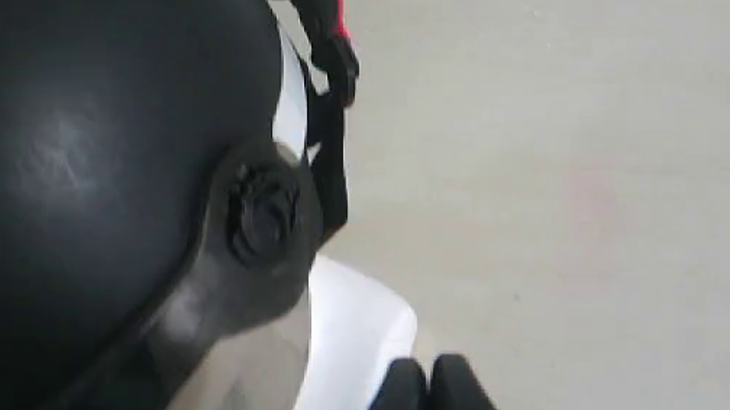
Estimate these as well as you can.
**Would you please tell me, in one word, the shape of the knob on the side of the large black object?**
Round

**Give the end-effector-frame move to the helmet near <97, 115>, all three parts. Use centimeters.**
Left by 8.1 cm; up by 3.3 cm; forward by 7.6 cm.

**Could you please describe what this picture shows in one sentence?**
A large, smooth black object resembling a helmet, with a round knob on its side and a clear visor-like part, is seen close up against a plain pale surface, with two dark gripper tips at the bottom edge.

